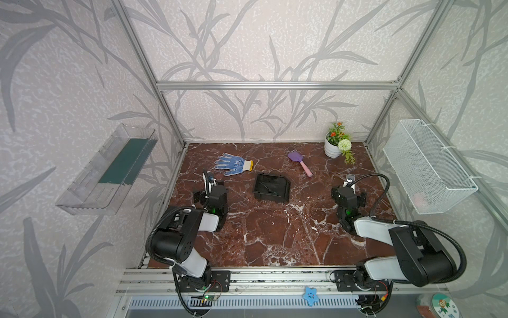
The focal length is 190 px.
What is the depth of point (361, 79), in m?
0.973
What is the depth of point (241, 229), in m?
0.887
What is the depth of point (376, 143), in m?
1.207
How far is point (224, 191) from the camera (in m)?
0.735
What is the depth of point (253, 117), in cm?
114.7
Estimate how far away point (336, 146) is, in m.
1.057
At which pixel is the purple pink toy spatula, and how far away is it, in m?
(294, 155), 1.169 m
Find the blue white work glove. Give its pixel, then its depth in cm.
(235, 165), 111.7 cm
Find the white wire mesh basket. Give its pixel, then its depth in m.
(434, 181), 0.643 m
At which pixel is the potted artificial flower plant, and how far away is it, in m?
(338, 142), 1.036 m
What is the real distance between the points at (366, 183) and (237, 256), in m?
0.746
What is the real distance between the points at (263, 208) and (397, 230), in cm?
59.2
